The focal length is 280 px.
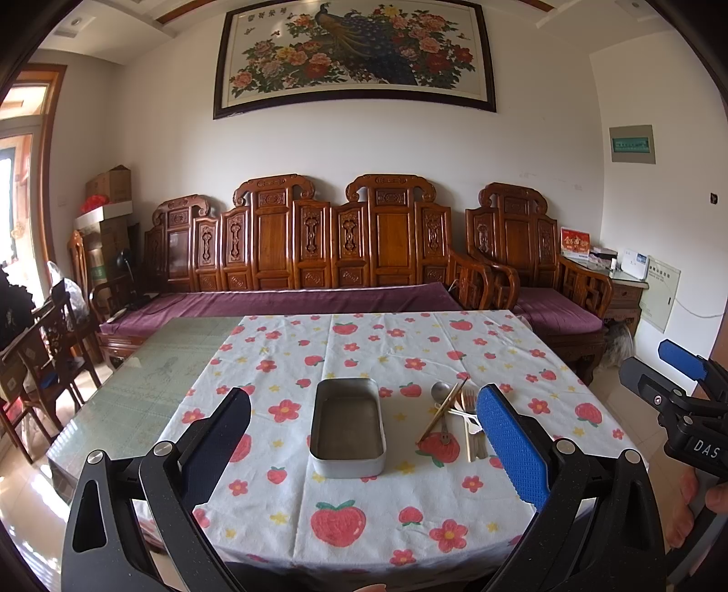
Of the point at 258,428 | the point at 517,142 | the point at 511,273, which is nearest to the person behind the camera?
the point at 258,428

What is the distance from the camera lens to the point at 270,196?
150.2cm

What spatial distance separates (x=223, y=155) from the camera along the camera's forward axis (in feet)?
4.672

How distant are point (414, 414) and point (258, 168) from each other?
161.2 centimetres

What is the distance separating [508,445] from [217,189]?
75.60 inches

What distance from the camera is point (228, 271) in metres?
1.581

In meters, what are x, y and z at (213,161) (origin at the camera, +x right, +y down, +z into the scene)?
(-0.972, -0.956, 1.435)

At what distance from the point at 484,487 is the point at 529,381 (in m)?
0.342

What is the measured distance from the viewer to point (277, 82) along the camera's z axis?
123.5cm

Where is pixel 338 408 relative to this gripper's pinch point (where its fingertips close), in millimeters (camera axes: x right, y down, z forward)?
(-52, 169, 421)

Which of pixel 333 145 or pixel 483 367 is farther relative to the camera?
pixel 333 145

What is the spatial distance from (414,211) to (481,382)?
116.7 centimetres

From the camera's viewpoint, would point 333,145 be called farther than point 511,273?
Yes

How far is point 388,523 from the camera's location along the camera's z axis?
0.317m

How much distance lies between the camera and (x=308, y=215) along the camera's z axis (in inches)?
60.27

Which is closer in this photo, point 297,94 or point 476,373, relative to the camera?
point 476,373

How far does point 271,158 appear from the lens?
4.763ft

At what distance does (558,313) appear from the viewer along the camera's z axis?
1.143 meters

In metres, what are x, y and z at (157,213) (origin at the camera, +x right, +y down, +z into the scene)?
(-1.460, -0.680, 1.498)

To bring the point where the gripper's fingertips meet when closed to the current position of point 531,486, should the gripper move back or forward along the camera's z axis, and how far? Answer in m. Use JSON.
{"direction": "back", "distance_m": 0.069}

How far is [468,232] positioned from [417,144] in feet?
2.018

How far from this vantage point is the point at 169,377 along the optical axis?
0.618 meters

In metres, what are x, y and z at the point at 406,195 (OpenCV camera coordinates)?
(0.247, -0.659, 1.501)

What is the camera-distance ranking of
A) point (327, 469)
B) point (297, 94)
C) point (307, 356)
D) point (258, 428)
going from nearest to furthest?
point (327, 469)
point (258, 428)
point (307, 356)
point (297, 94)

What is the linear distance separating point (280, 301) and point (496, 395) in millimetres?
1391

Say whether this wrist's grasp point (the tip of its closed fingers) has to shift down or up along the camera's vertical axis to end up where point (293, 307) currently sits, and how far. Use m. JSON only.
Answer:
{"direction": "up", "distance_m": 0.048}

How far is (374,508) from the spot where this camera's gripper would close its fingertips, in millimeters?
336
